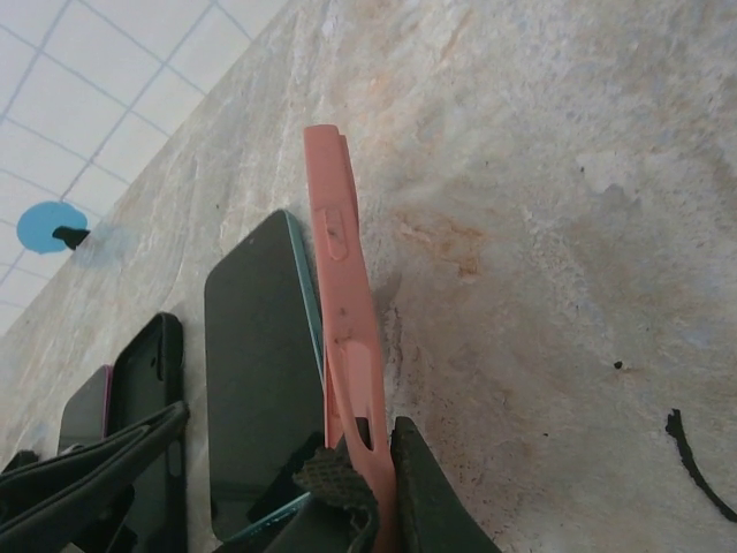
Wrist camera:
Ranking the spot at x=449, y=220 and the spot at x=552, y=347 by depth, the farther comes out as the spot at x=449, y=220.
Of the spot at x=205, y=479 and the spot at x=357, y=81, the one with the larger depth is the spot at x=357, y=81.
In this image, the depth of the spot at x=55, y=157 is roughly 17.5 inches.
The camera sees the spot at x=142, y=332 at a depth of 11.8 inches.
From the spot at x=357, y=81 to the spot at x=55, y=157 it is 14.2 inches.
